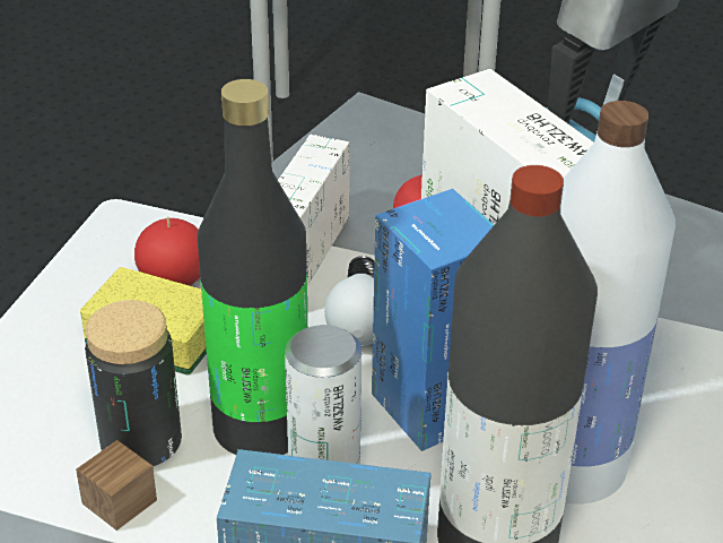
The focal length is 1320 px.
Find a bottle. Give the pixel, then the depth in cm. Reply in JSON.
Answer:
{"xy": [515, 372], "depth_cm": 79.5}

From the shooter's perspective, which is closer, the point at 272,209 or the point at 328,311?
the point at 272,209

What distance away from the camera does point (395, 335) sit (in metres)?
0.99

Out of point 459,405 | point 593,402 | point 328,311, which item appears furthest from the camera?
point 328,311

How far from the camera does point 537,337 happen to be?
0.78 meters

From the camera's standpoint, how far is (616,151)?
2.687 ft

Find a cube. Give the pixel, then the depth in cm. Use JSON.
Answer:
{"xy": [116, 484], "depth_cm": 93.7}

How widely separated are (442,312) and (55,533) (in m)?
0.32

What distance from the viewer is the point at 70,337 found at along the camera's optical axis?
1.12 meters

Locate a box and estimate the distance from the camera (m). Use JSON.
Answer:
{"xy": [418, 307], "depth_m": 0.942}

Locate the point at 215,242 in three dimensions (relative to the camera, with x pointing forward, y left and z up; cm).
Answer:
(89.8, 9.9, 2.0)

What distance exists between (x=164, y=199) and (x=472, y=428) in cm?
164.1

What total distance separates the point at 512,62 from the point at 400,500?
2050 mm

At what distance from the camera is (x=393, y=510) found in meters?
0.87

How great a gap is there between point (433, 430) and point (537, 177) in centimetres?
30.8

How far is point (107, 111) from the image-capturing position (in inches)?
104.01

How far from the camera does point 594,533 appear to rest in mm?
955

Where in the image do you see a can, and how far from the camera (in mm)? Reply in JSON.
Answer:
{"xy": [323, 394], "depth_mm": 903}

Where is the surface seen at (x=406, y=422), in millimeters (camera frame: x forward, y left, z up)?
(1025, -35, -117)

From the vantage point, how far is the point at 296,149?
1.35 metres

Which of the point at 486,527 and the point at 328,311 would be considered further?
the point at 328,311
